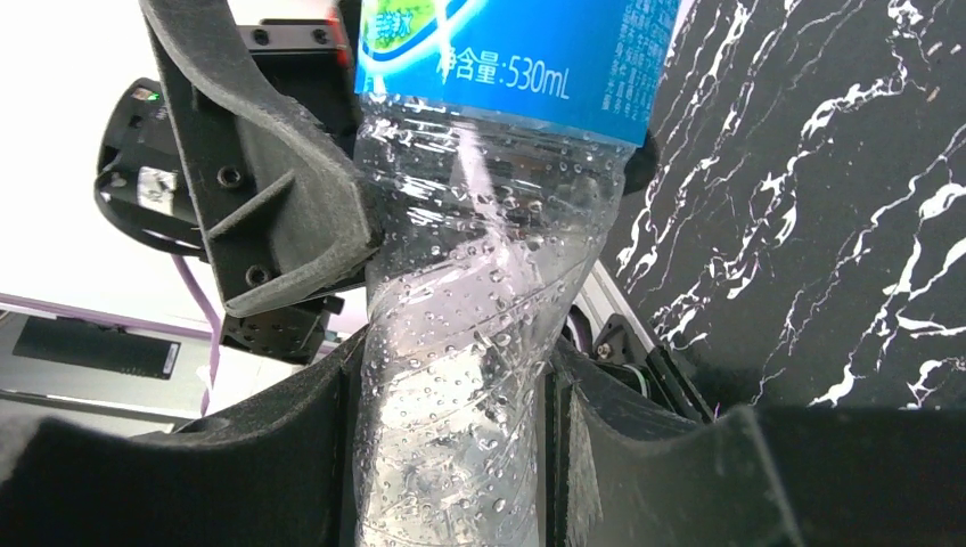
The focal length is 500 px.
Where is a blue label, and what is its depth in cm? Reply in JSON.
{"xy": [555, 62], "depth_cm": 8.4}
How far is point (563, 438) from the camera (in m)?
0.103
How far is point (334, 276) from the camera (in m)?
0.108
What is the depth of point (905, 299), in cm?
25.4
